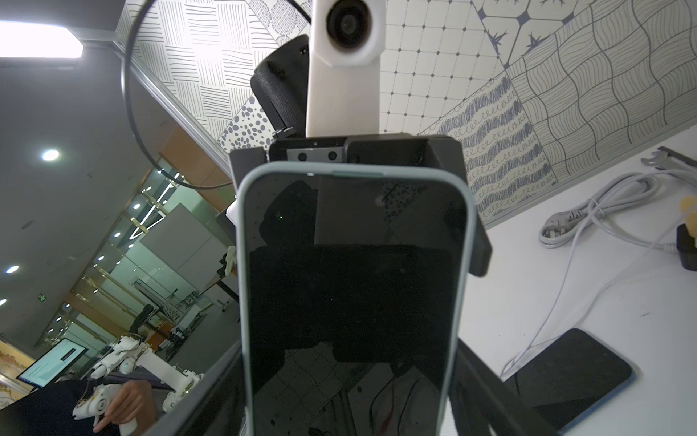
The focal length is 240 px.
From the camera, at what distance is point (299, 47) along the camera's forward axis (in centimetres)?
20.1

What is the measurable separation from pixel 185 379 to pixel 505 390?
3.652 ft

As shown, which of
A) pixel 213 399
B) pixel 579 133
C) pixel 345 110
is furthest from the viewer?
pixel 579 133

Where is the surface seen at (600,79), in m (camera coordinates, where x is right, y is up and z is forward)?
(0.518, 0.253, 0.494)

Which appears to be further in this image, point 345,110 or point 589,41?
point 589,41

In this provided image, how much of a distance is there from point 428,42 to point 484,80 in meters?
0.143

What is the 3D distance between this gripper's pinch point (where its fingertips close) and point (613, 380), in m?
0.378

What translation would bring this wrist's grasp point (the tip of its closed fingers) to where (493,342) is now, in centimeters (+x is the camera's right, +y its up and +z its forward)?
(24.3, -14.8, 30.6)

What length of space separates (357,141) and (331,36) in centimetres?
5.0

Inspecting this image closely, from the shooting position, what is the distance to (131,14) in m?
0.601

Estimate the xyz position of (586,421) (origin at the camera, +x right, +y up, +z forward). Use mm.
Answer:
(274, -221, 277)

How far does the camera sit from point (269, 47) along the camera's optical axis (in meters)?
0.575

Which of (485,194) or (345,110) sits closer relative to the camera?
(345,110)

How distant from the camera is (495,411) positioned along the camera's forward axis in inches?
2.52

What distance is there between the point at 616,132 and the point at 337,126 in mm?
717

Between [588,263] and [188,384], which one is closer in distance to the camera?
[588,263]

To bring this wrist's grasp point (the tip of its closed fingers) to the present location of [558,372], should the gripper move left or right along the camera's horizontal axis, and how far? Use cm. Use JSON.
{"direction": "right", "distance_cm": 27.6}

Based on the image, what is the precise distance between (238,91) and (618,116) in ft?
2.872

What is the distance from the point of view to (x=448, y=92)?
1.807 feet

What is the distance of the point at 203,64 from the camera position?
62.4 centimetres

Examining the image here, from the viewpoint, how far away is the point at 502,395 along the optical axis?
66mm

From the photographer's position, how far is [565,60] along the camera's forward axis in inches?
19.27

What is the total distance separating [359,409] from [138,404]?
0.934 meters

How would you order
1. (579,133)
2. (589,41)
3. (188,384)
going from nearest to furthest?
(589,41)
(579,133)
(188,384)

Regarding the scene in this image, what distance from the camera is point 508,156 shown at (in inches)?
23.23

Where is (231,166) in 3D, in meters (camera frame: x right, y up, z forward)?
(-0.059, 0.022, 0.126)

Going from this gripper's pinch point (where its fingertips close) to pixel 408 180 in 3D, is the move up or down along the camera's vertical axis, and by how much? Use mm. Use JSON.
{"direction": "up", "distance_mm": 60}
